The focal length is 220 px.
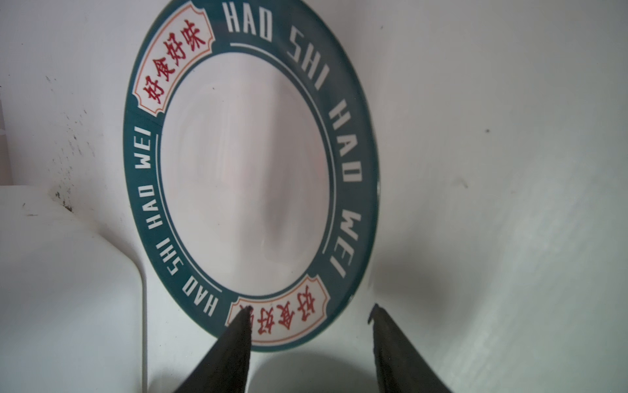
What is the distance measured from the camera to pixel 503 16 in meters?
0.072

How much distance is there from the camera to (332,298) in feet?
0.328

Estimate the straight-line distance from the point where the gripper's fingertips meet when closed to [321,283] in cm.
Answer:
1.6

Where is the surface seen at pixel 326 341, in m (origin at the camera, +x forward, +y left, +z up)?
(0.124, -0.008, -0.078)

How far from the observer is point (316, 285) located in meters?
0.109

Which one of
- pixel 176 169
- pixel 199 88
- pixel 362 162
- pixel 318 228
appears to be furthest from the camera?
pixel 176 169

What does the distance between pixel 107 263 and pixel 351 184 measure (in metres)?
0.222

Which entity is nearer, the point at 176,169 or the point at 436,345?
the point at 436,345

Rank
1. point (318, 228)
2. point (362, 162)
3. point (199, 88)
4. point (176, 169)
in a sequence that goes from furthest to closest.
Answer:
1. point (176, 169)
2. point (199, 88)
3. point (318, 228)
4. point (362, 162)

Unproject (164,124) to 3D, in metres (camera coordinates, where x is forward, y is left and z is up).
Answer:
(0.149, 0.101, 0.043)

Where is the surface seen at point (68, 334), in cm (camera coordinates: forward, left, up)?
(15.5, 17.3, -9.3)

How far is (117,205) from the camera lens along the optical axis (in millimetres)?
209

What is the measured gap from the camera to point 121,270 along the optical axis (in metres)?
0.190

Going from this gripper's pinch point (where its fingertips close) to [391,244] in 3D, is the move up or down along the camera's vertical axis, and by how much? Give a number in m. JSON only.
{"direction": "up", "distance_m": 0.028}

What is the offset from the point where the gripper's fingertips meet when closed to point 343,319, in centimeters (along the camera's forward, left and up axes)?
(2.3, -1.7, -1.3)

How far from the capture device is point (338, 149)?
9.3 centimetres

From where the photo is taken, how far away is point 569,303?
74 millimetres

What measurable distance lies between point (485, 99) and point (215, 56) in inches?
5.06

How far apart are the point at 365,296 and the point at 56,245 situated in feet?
0.833

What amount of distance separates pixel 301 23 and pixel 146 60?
109 mm

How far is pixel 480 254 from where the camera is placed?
0.084m

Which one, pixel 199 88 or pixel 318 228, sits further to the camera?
pixel 199 88

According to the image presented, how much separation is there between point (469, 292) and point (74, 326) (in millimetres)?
250

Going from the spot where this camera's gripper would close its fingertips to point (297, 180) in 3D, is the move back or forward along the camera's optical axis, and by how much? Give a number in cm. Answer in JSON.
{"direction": "forward", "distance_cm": 2.2}

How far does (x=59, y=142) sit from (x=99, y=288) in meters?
0.189

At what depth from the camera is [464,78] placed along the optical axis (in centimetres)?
7.9

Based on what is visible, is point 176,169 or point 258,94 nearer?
point 258,94
